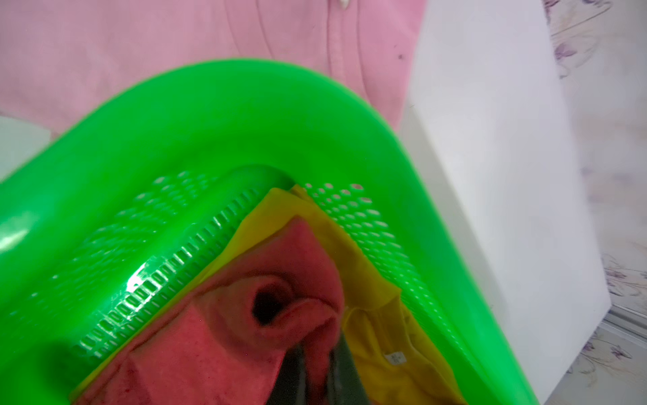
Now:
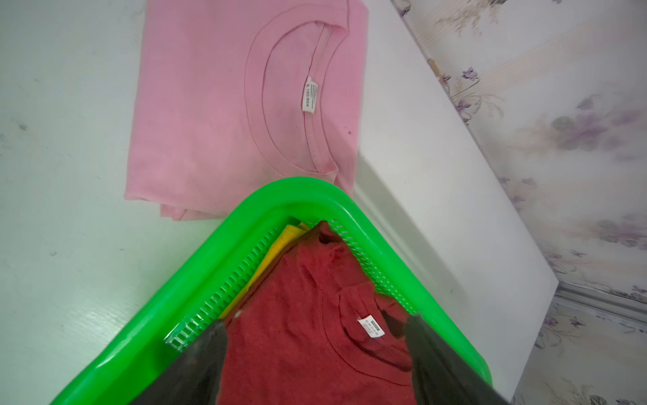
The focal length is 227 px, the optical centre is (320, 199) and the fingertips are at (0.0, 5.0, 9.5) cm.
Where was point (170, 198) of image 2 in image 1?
[61, 121]
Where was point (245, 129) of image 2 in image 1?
[218, 10]
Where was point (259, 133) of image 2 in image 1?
[244, 23]
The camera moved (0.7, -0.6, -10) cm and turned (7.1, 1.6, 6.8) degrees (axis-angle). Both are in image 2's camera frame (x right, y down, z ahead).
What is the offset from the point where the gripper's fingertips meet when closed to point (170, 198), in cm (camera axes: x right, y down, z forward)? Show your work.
Match in image 1: (61, 121)
Lens distortion: small
Without the rotation = (61, 121) rotated by (-7.1, -1.6, -6.8) degrees = (47, 181)
Disparity in x = 47 - 170 = -123 px
Pixels from centre = 47 - 320 = -273 px
Depth = (focal length · move right - pixels from centre · move ahead) / disparity = (227 · 0.7 - (-273) · (-10)) / (-123) = (158.9 - 2730) / (-123) = -2571.1 / (-123) = 20.9 cm
Right of the camera = (x - centre x) · depth / focal length = (170 - 320) · 20.9 / 227 = -13.8 cm
Down from the camera = (y - centre y) · depth / focal length = (198 - 199) · 20.9 / 227 = -0.1 cm
From the fingertips = (right, down, depth) - fingertips = (-13.8, -0.1, 20.9) - (0.0, 5.0, 9.5) = (-13.8, -5.1, 11.4) cm
Between the fingers? no
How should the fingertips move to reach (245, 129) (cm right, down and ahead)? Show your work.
Match in image 1: (218, 10)
Lens distortion: small
Without the rotation = (218, 10) rotated by (-7.1, -1.6, -6.8) degrees = (201, 64)
Disparity in y = 64 - 129 = -65 px
Pixels from centre = 64 - 199 = -135 px
Depth = (focal length · move down - pixels from centre · move ahead) / disparity = (227 · (-0.6) - (-135) · (-10)) / (-65) = (-136.2 - 1350) / (-65) = -1486.2 / (-65) = 22.9 cm
Right of the camera ≈ -7.5 cm
Down from the camera ≈ -6.6 cm
From the fingertips = (right, down, depth) - fingertips = (-7.5, -6.6, 22.9) - (0.0, 5.0, 9.5) = (-7.5, -11.6, 13.4) cm
Between the fingers? no
